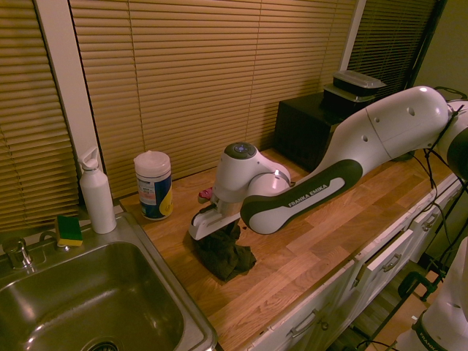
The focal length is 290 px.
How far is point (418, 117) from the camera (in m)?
0.48
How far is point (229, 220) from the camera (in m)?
0.80
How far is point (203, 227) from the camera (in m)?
0.72
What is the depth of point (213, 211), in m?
0.73
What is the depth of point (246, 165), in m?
0.63
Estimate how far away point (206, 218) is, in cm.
70.9
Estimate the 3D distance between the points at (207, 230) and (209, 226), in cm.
1.5
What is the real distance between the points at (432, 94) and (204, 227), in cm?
53.7
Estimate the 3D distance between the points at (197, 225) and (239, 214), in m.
0.14
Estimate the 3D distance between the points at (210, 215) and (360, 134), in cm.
38.4
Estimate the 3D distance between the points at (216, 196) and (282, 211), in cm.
19.1
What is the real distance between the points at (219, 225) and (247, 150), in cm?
23.9
